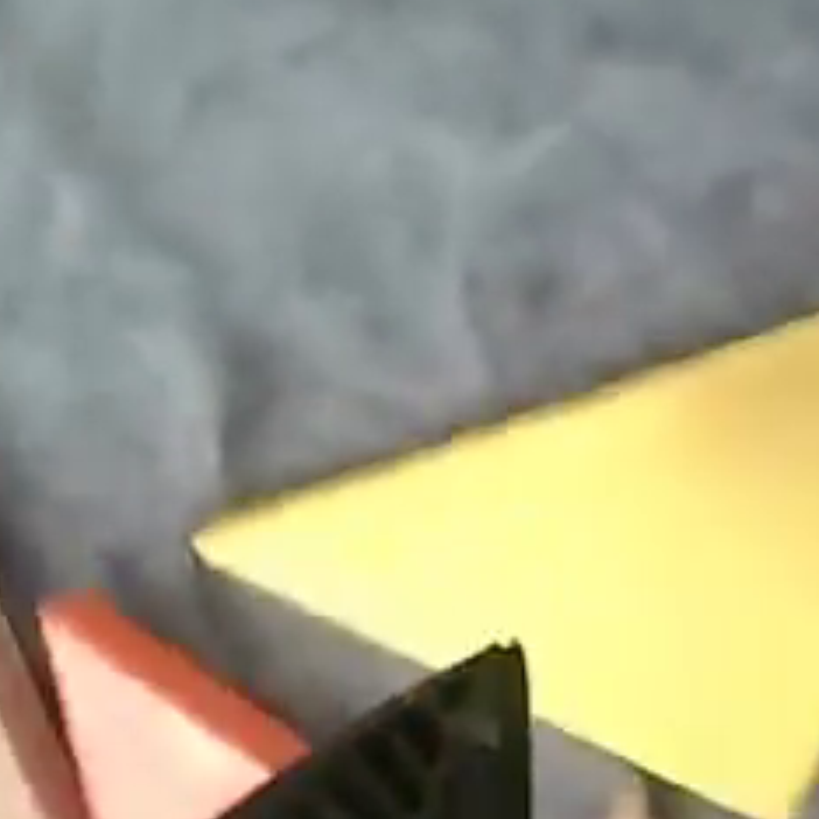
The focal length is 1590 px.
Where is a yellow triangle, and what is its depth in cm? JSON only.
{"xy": [701, 537], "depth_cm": 16.5}
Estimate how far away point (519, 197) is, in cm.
16.3
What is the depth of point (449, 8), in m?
0.160
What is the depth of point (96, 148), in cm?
16.5
